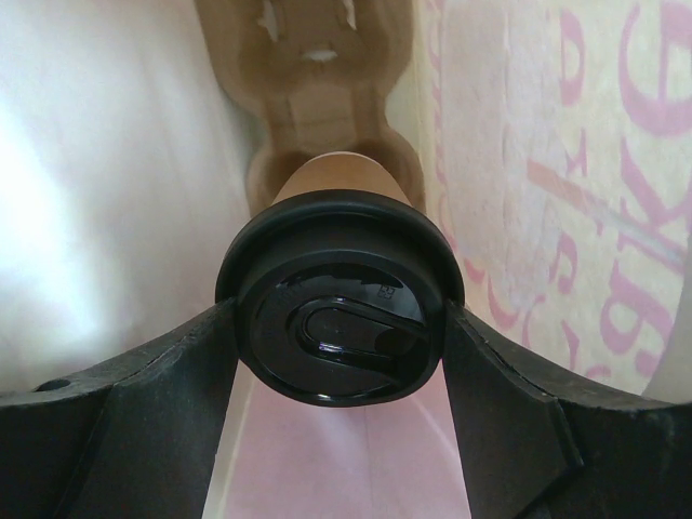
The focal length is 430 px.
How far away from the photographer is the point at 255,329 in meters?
0.140

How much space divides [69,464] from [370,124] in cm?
22.7

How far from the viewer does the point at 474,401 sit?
0.104m

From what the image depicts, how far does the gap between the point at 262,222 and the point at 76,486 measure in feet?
0.278

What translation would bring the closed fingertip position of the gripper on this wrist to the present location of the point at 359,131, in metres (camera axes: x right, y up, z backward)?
(0.008, 0.094, -0.105)

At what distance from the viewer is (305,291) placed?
13.4 cm

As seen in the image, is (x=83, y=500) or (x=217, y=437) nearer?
(x=83, y=500)

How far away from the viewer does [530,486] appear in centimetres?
7.1

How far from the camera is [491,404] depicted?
91mm

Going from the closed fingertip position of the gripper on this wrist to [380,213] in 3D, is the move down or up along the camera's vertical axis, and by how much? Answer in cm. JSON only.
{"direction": "up", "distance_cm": 3.2}

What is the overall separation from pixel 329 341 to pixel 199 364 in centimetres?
4.9

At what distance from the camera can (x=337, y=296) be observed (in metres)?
0.135

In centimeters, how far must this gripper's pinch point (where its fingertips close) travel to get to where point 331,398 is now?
3.4

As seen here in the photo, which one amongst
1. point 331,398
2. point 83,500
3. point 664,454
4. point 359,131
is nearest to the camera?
point 664,454

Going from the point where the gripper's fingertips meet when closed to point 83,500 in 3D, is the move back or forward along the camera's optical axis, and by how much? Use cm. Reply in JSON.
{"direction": "back", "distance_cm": 8.2}

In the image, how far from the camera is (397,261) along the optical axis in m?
0.126

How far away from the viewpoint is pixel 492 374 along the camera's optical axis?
0.090m

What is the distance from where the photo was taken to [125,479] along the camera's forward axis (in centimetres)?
7.5

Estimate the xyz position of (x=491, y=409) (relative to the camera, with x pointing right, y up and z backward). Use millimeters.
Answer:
(30, -33, -91)

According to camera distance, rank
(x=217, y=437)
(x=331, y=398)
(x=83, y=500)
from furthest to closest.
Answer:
1. (x=331, y=398)
2. (x=217, y=437)
3. (x=83, y=500)

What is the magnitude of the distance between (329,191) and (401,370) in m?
0.066

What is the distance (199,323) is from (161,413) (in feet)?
0.100

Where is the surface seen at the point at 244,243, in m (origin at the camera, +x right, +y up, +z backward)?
(-0.035, 0.004, -0.137)

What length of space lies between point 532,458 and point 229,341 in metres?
0.093

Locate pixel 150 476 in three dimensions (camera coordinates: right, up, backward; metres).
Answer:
(-0.040, -0.043, -0.083)

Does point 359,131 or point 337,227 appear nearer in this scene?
point 337,227

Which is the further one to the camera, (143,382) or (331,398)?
(331,398)
